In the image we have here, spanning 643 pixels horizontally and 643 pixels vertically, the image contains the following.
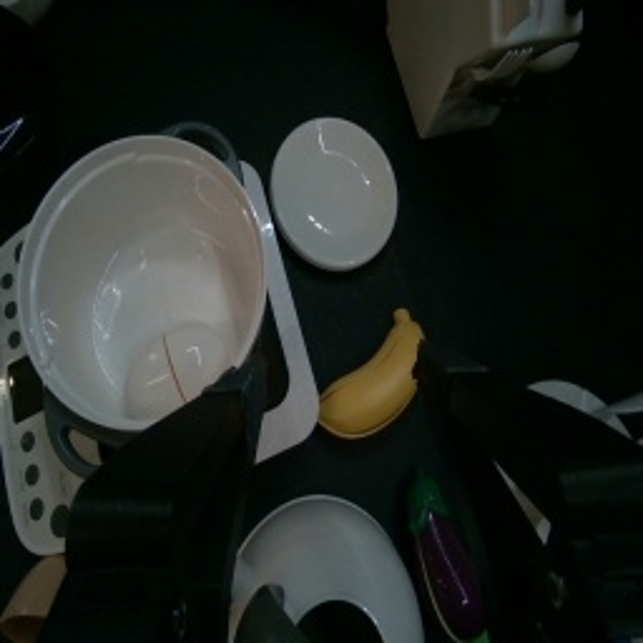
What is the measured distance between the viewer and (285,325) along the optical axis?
25.6cm

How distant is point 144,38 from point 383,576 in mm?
360

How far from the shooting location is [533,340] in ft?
1.038

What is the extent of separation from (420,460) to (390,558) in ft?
0.224

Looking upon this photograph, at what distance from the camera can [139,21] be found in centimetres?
34.0

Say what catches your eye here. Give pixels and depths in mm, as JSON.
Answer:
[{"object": "small white plate", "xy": [335, 189], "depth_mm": 314}, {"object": "yellow banana", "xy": [378, 385], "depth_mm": 258}, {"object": "aubergine", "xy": [448, 566], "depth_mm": 233}]

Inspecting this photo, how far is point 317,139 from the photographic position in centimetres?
32.1

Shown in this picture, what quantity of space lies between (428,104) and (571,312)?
0.179 meters

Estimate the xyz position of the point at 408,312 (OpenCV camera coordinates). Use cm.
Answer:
(6.5, -0.4, 30.2)

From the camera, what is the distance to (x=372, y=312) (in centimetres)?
29.8

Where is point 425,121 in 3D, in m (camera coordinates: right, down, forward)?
(0.088, -0.128, 0.340)

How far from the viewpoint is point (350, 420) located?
0.831ft

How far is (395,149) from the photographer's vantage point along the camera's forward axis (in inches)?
13.53

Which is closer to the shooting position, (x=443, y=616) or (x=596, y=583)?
(x=596, y=583)

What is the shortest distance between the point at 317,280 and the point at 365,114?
13.2cm

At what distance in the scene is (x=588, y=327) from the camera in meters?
0.329

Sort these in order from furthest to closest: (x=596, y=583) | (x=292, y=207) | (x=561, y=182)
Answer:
(x=561, y=182) > (x=292, y=207) > (x=596, y=583)

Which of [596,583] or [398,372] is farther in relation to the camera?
[398,372]
